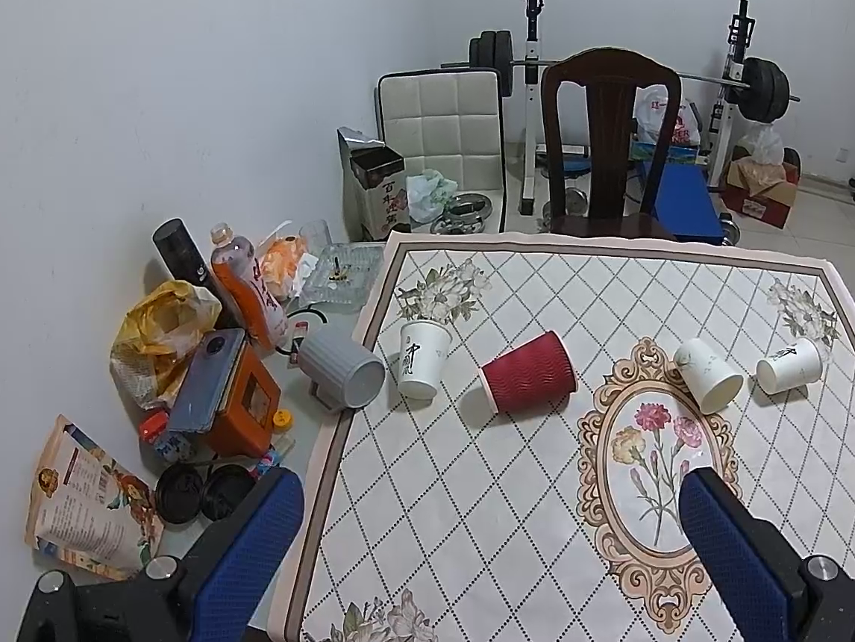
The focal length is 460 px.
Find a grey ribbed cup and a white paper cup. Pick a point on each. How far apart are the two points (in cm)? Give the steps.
Grey ribbed cup: at (342, 366), depth ≈ 56.0 cm
White paper cup: at (422, 358), depth ≈ 58.6 cm
Offset in the image plane ≈ 10.1 cm
Depth offset = 58.6 - 56.0 = 2.6 cm
Straight-line distance = sqrt(offset in the image plane^2 + depth offset^2) = sqrt(10.1^2 + 2.6^2) = 10.4 cm
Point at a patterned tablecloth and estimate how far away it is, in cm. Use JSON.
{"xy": [486, 502], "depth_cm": 51.2}
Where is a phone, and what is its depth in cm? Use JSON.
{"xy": [208, 381], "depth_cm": 49.1}
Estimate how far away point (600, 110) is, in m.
1.189
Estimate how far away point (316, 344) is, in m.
0.581
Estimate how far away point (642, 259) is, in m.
0.775
